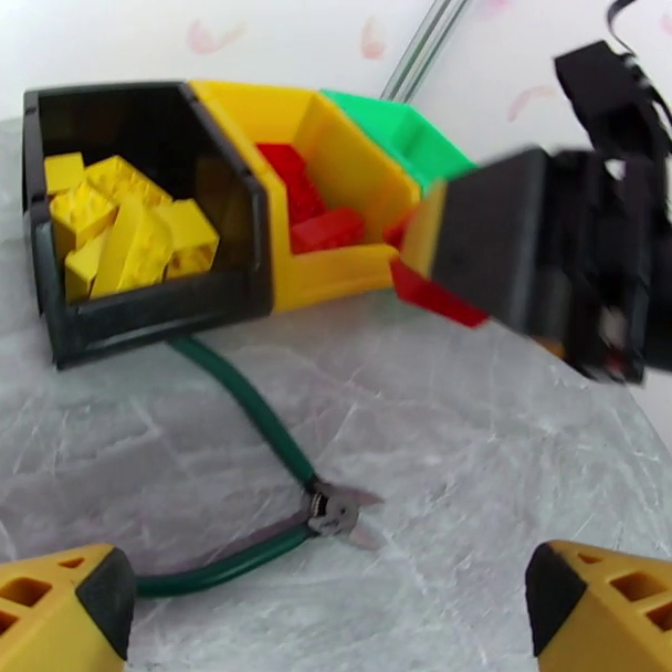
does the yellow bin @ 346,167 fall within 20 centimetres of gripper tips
No.
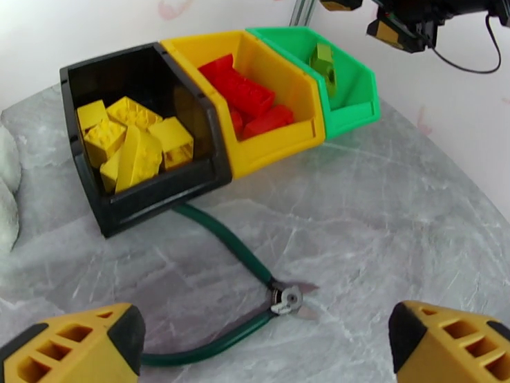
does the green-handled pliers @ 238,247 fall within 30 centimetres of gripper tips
Yes.
